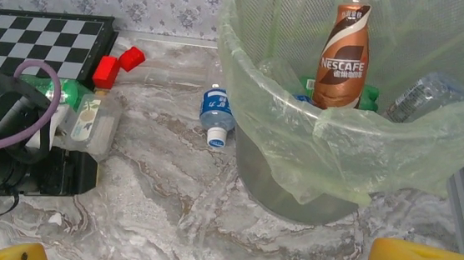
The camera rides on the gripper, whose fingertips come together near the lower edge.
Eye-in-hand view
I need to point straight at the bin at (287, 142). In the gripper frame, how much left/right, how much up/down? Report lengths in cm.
right 6.6 cm and down 4.5 cm

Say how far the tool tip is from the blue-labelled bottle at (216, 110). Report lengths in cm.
43.5 cm

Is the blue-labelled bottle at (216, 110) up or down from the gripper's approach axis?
down

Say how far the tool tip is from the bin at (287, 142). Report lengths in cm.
18.2 cm

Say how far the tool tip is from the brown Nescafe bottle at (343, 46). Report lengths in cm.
35.9 cm

